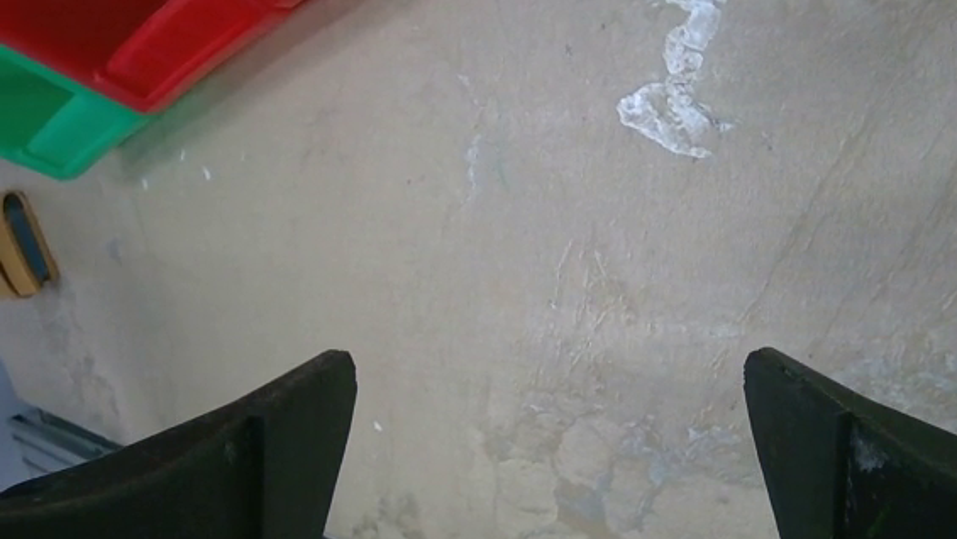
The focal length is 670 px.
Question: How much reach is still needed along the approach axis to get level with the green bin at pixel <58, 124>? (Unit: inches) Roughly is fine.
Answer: ~8 in

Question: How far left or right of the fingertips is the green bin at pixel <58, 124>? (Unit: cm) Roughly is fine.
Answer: Left 25 cm

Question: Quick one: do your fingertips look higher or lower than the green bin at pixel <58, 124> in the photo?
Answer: Lower

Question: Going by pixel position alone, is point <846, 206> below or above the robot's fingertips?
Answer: Above

